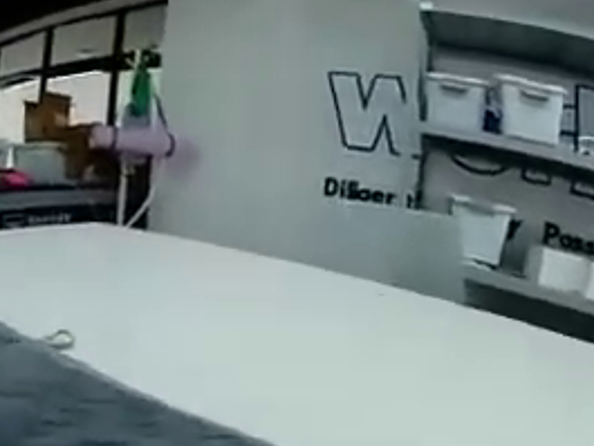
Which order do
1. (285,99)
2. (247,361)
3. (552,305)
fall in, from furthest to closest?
(285,99)
(552,305)
(247,361)

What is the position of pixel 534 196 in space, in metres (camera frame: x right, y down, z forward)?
(1.309, -0.189, 2.351)

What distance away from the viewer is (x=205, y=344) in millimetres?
501

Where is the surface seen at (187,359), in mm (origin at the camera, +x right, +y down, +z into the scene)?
(-108, 137, 450)

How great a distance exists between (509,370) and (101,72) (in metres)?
4.363

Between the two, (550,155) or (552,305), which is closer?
(550,155)

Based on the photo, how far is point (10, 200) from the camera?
2154 millimetres

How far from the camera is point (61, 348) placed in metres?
0.414

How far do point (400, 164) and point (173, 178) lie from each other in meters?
1.434

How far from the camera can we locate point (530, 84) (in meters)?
1.720

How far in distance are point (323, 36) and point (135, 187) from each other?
5.072 ft

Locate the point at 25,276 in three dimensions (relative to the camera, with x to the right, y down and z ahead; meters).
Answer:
(-0.418, 0.076, 0.643)

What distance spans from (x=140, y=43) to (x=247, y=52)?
158.6 centimetres

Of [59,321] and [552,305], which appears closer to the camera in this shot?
[59,321]

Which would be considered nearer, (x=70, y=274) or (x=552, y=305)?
(x=70, y=274)

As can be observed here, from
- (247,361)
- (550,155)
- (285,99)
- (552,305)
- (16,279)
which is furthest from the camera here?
(285,99)

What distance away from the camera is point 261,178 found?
2.874 m

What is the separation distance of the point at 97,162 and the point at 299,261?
4.800 ft

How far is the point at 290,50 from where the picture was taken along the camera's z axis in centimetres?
277.7

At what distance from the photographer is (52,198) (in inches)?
94.41

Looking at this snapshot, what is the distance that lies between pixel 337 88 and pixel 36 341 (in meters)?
2.549

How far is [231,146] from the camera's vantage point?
2901mm

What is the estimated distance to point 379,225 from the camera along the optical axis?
4.905 feet
